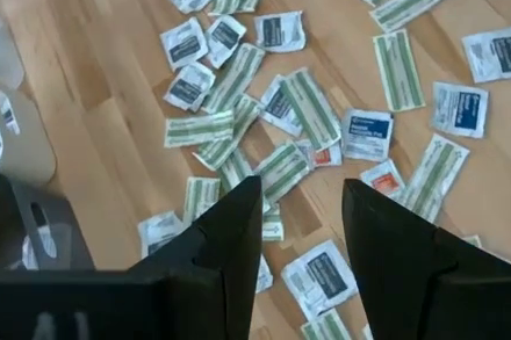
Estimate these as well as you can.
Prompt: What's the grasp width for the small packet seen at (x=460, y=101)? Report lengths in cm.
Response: About 4.7 cm.

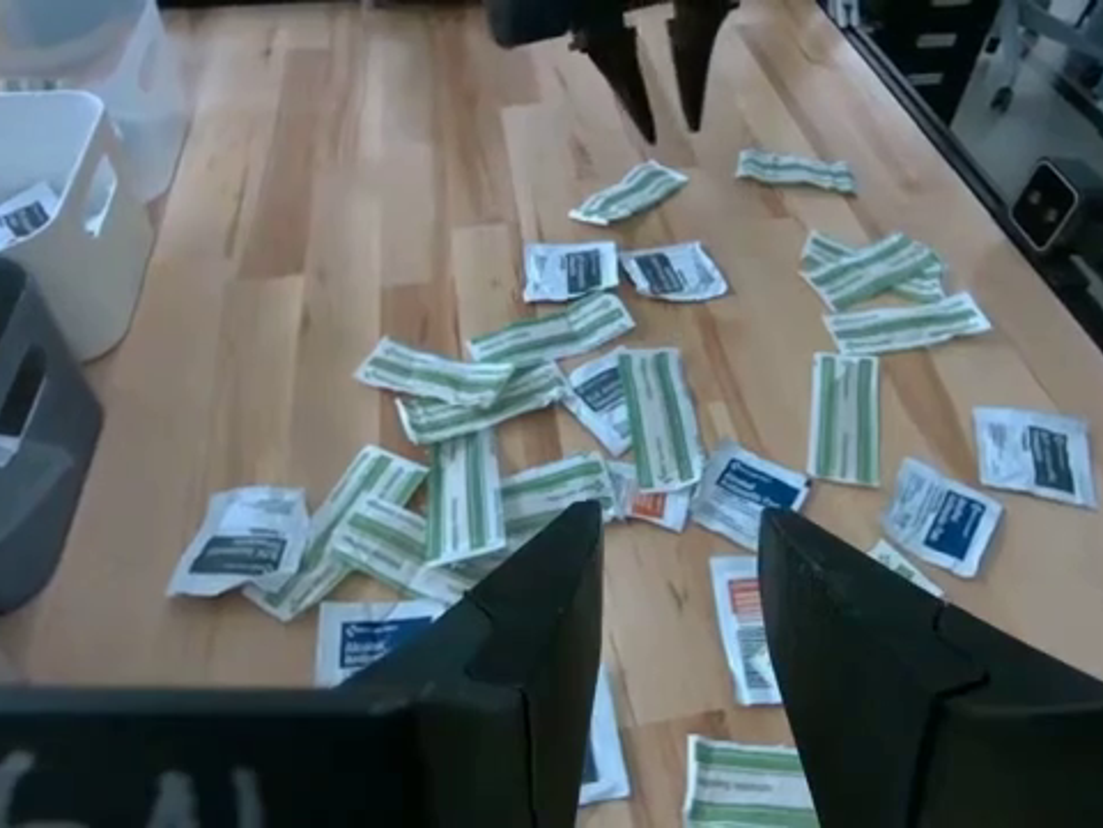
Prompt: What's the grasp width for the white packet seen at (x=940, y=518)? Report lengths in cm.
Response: About 4.6 cm.

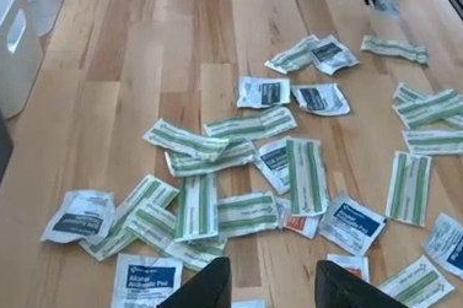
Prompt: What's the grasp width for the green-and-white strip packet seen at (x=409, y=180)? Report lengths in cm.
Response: About 3.6 cm.

